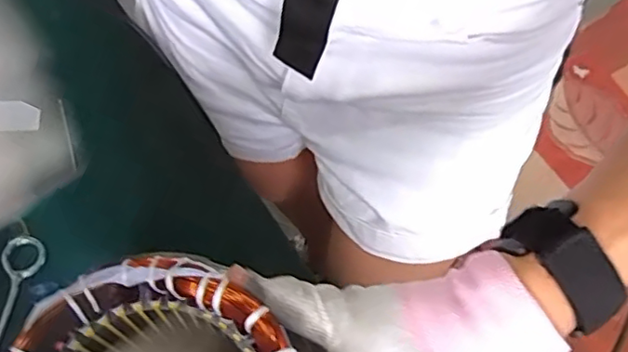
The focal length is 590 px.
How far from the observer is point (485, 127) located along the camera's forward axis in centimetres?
45.2

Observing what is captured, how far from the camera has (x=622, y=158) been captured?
28.1 cm

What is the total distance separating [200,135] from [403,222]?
0.668ft

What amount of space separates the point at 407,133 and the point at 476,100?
0.06 metres

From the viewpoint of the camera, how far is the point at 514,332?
26.7cm

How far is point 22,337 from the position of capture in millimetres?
239

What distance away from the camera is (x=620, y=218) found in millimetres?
263

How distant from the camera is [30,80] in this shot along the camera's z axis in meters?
0.22

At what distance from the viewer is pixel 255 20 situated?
0.41 metres

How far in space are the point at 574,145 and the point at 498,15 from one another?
41.0 cm

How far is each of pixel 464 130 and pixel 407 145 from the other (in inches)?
1.87

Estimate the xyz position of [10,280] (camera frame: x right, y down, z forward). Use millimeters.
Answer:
(-228, 78, 414)

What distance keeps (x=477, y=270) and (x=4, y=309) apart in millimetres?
334

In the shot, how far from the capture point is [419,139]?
0.47 m

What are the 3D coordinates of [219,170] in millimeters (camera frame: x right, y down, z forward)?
(-94, -4, 577)

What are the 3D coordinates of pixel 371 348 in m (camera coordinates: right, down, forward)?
(0.025, 0.076, 0.259)

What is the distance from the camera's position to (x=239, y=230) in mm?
592
